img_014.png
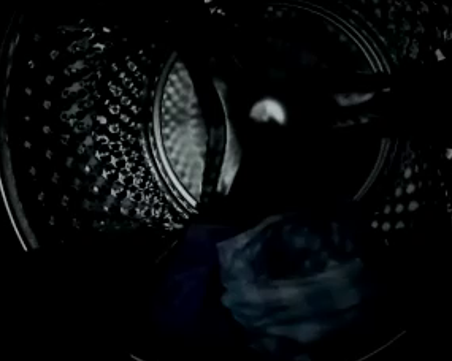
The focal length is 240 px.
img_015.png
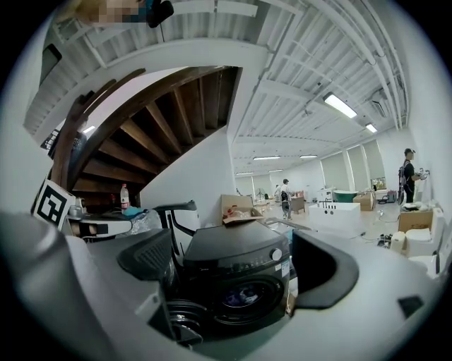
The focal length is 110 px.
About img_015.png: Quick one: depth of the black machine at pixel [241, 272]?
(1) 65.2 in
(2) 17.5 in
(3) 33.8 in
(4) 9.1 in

2

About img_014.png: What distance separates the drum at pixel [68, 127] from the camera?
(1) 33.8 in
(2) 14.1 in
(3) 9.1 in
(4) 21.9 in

2

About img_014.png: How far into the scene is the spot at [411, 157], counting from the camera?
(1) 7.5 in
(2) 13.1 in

2

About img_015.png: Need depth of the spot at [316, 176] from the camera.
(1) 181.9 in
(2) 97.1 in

1

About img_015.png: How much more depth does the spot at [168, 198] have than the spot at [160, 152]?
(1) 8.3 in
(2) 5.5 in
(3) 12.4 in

3

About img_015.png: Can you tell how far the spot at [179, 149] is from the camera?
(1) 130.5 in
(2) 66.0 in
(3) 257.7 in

2

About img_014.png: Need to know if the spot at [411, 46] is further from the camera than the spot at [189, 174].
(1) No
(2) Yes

1

